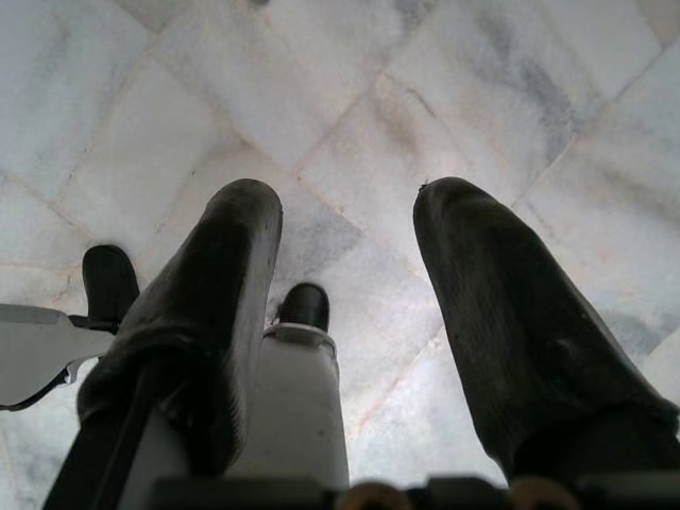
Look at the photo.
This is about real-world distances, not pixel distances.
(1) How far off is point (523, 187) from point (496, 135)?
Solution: Point (523, 187) lies at a distance from point (496, 135) of about 0.09 m.
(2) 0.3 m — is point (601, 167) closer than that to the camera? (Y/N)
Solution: N
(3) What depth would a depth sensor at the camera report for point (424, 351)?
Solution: Relative to the camera, point (424, 351) sits at a depth of 0.64 m.
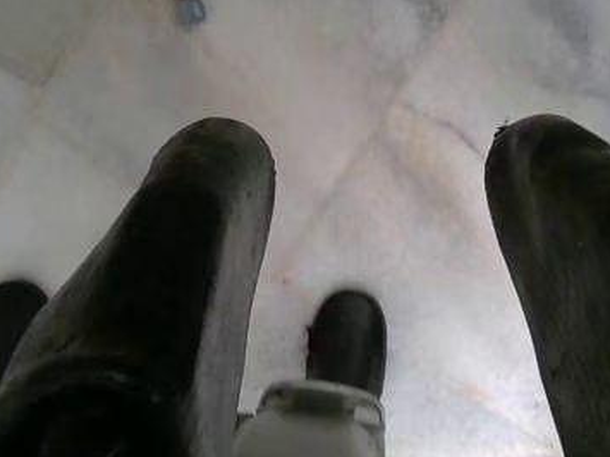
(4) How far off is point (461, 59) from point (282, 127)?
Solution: Point (461, 59) lies at a distance from point (282, 127) of about 0.18 m.
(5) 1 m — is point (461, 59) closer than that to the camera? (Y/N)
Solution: Y
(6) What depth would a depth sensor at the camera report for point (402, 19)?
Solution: Relative to the camera, point (402, 19) sits at a depth of 0.64 m.
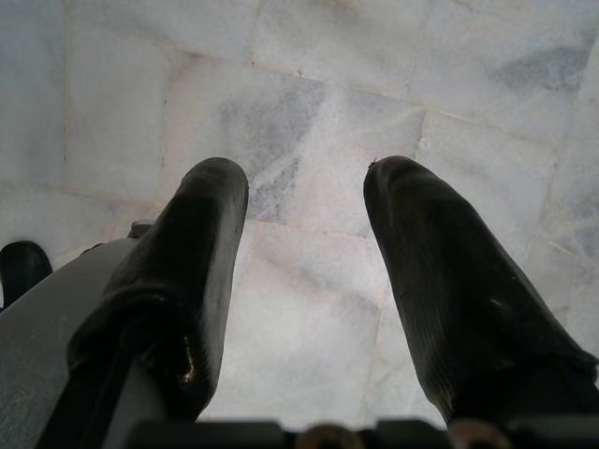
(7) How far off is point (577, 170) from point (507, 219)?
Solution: Point (577, 170) lies at a distance from point (507, 219) of about 0.17 m.
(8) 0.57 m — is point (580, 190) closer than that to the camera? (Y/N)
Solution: N
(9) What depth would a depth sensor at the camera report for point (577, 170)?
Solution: Relative to the camera, point (577, 170) sits at a depth of 0.72 m.
